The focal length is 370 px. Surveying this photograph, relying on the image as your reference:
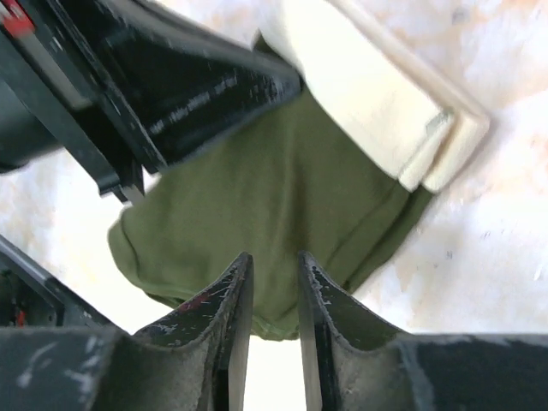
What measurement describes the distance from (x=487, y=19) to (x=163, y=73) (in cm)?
14.5

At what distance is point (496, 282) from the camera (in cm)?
16.2

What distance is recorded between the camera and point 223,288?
102mm

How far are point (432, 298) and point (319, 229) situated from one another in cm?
6.5

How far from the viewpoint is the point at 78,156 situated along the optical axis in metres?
0.149

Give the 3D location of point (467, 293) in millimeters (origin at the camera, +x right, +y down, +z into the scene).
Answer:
(90, 41, 169)

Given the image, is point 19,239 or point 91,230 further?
point 19,239

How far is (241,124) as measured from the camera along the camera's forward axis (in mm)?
189

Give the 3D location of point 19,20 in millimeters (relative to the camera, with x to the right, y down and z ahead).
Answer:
(-77, -56, 114)

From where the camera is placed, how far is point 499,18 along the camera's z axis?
0.519 ft

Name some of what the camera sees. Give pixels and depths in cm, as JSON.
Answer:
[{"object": "green cloth", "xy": [265, 205], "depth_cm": 21.2}]

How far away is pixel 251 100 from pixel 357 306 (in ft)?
0.417

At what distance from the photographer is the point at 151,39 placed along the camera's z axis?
5.64 inches

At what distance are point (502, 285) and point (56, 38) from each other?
19.8 cm

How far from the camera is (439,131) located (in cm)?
15.1

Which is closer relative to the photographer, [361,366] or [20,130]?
[361,366]

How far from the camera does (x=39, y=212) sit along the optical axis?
1.341 feet

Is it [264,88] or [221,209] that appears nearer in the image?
[264,88]
